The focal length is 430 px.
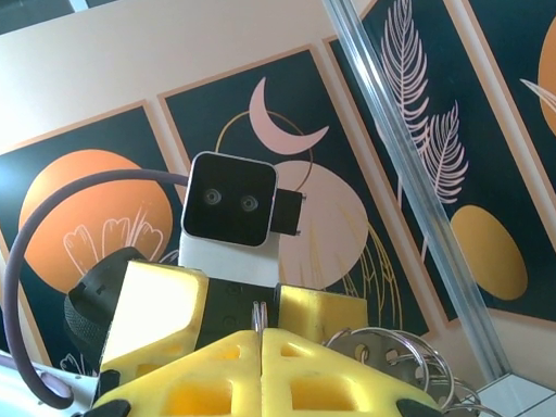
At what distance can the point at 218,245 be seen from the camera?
20.6 centimetres

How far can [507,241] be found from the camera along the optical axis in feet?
2.368

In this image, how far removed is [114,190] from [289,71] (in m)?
0.407

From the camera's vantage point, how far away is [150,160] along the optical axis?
0.776 metres

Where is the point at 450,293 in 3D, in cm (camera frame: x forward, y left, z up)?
(87.2, -33.9, -16.8)

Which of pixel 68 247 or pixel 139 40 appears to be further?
pixel 139 40

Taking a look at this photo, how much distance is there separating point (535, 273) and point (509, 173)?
0.544 feet

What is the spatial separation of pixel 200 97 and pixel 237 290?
671 millimetres

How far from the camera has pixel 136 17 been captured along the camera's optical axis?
785 millimetres

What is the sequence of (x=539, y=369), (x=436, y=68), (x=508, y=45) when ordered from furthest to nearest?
(x=539, y=369), (x=436, y=68), (x=508, y=45)

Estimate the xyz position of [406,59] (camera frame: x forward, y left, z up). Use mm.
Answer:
(768, -228, 266)

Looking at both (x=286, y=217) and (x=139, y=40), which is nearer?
(x=286, y=217)

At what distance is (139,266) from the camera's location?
0.420 feet

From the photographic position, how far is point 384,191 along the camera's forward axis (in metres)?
0.866

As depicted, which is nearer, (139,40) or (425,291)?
(139,40)

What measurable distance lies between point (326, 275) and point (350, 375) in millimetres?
768

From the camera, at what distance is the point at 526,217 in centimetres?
66.2

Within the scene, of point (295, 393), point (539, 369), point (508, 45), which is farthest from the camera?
point (539, 369)

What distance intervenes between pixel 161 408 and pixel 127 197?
0.746 metres

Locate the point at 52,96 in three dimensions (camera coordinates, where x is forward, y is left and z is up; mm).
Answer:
(741, 407, 203)

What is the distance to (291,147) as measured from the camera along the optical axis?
0.835m

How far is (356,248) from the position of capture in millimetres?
846

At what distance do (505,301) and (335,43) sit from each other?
0.581 m
